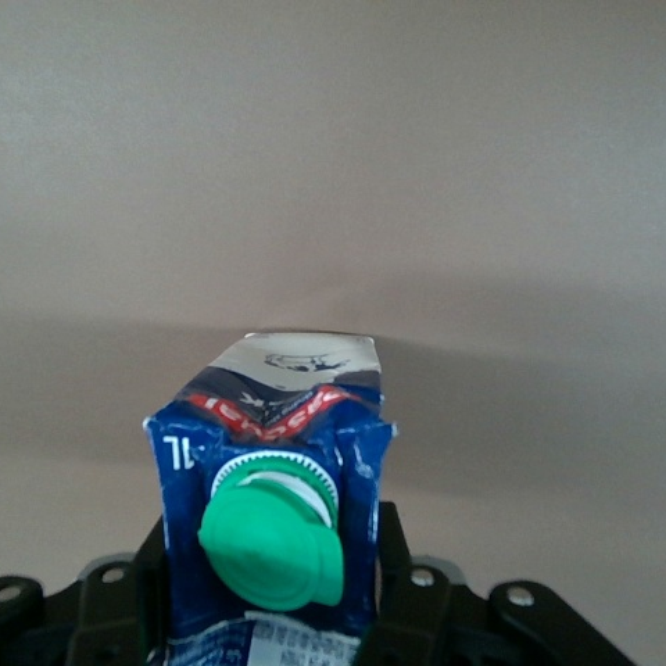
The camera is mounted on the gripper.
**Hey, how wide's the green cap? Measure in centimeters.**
3.1 centimeters

